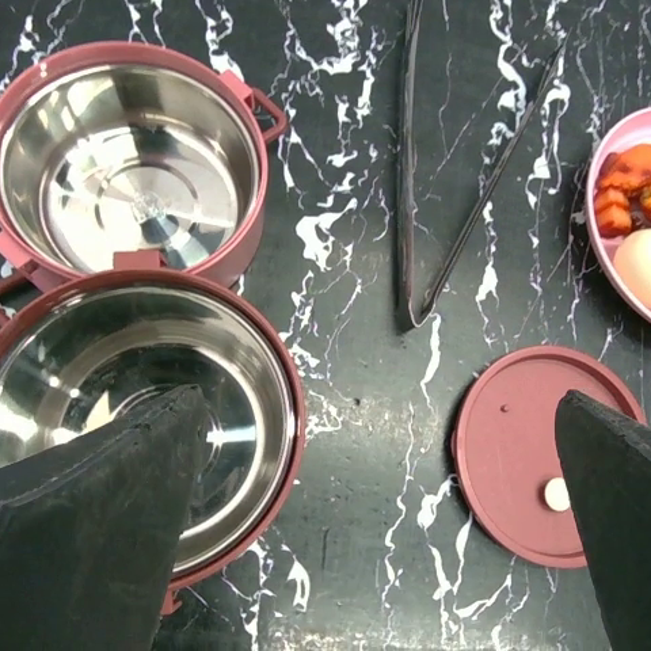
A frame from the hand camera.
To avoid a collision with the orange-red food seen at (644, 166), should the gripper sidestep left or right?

Left.

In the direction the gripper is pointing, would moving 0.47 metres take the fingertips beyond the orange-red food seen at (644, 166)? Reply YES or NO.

YES.

